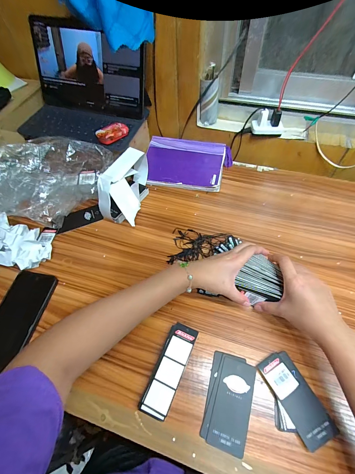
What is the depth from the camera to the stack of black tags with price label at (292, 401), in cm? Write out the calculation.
Edges: (268, 356), (325, 444)
Actual size parallel to the image plane ≈ 14.8 cm
Apparent size = √((325 − 268)² + (444 − 356)²) = 105 px
Focal length ≈ 240 px
Distance from the camera = focal length × actual size ÷ apparent size = 240 × 14.8 ÷ 105 = 33.8 cm
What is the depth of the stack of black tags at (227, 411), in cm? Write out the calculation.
Edges: (237, 357), (220, 450)
Actual size parallel to the image plane ≈ 13.6 cm
Apparent size = √((237 − 220)² + (450 − 357)²) = 95 px
Distance from the camera = focal length × actual size ÷ apparent size = 240 × 13.6 ÷ 95 = 34.4 cm
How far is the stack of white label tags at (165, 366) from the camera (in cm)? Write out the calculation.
Edges: (187, 326), (150, 416)
Actual size parallel to the image plane ≈ 14.6 cm
Apparent size = √((187 − 150)² + (416 − 326)²) = 97 px
Distance from the camera = focal length × actual size ÷ apparent size = 240 × 14.6 ÷ 97 = 36.1 cm
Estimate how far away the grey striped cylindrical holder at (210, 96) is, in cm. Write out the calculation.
Edges: (211, 62), (207, 126)
Actual size parallel to the image plane ≈ 15.4 cm
Apparent size = √((211 − 207)² + (126 − 62)²) = 64 px
Distance from the camera = focal length × actual size ÷ apparent size = 240 × 15.4 ÷ 64 = 57.8 cm
